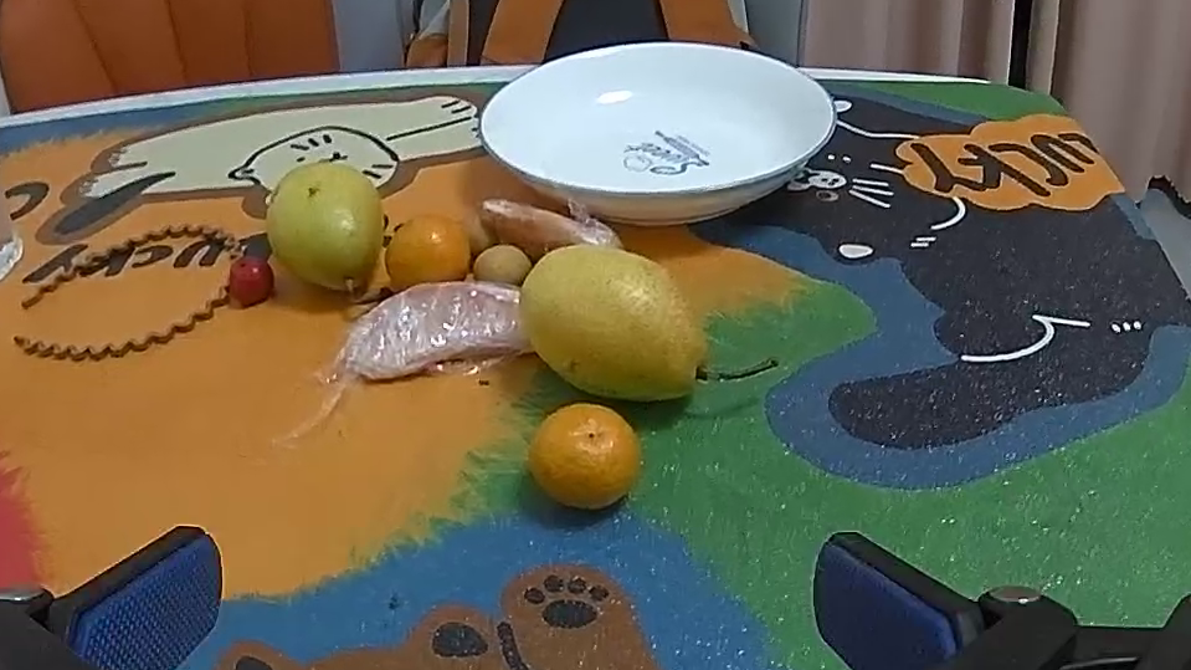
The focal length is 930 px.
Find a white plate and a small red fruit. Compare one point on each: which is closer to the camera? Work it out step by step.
White plate: at (656, 134), depth ~ 56.1 cm
Small red fruit: at (249, 275), depth ~ 46.8 cm
Depths: 46.8 < 56.1
Closer: small red fruit
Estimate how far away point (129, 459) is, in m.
0.390
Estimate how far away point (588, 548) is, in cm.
32.4
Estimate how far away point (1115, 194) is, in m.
0.463
